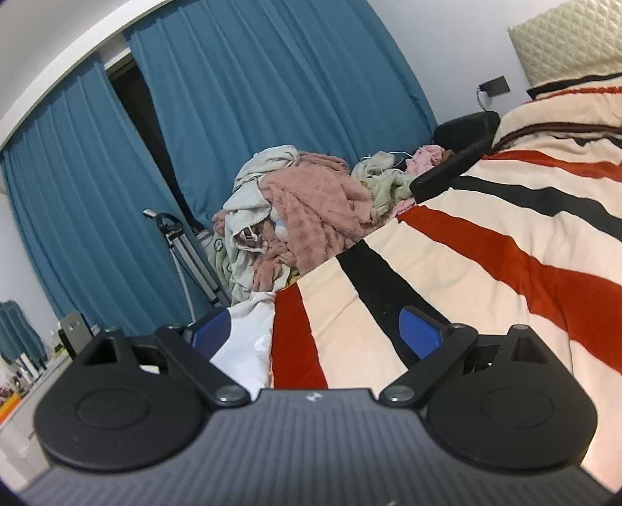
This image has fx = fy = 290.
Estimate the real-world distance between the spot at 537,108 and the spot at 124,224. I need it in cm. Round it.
216 centimetres

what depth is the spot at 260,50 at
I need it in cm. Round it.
155 centimetres

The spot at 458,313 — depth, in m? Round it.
0.38 metres

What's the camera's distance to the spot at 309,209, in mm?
1195 millimetres

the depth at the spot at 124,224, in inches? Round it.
62 inches

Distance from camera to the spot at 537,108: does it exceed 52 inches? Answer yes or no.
no

